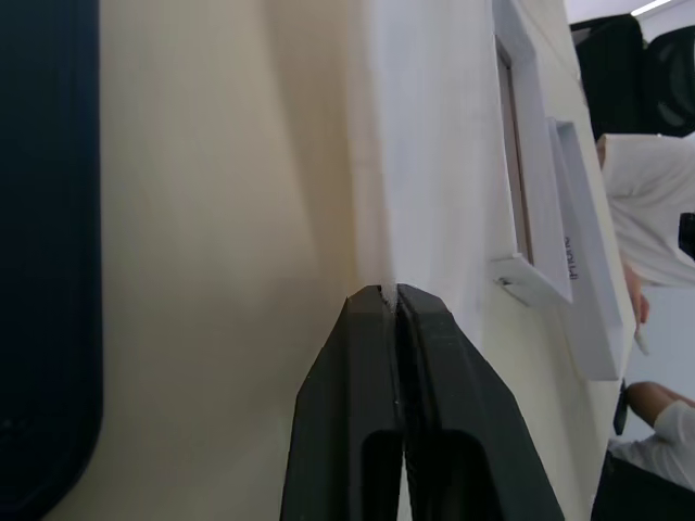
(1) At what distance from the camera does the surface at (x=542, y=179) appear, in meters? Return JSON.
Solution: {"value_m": 0.256}
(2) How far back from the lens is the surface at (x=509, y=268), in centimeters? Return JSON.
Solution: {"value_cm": 18.7}
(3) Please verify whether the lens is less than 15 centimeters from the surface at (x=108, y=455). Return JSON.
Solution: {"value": true}
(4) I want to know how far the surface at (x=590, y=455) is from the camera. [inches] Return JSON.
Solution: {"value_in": 11.5}
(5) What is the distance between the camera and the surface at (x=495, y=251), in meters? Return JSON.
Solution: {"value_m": 0.179}
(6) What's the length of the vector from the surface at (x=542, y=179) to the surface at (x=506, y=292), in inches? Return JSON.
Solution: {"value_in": 3.4}
